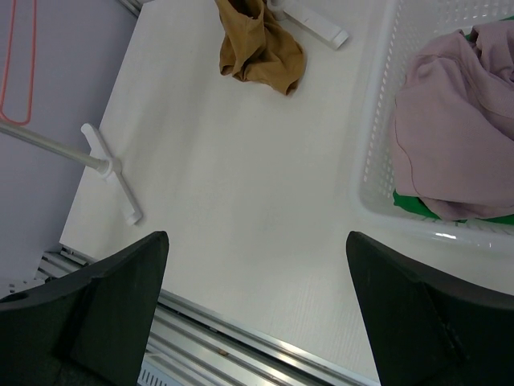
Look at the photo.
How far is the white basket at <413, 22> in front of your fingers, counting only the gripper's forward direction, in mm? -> 363 mm
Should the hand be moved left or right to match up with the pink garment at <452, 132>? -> right
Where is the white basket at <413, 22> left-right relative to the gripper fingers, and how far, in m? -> 0.207 m to the right
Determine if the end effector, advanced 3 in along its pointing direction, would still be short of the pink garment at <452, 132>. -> yes
